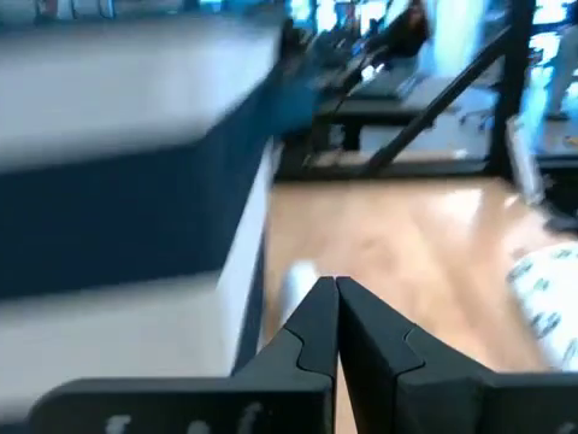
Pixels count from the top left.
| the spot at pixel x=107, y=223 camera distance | 14.4cm |
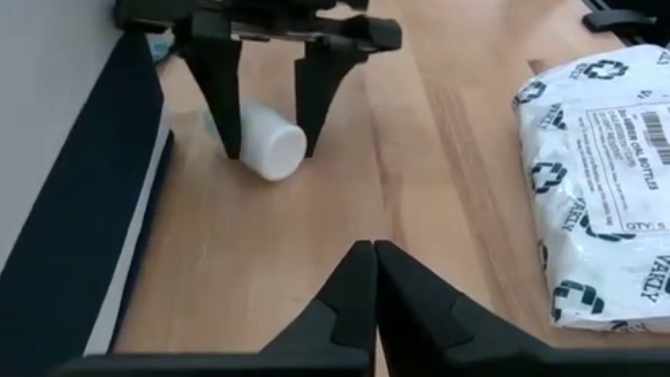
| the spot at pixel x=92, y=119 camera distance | 20.0cm |
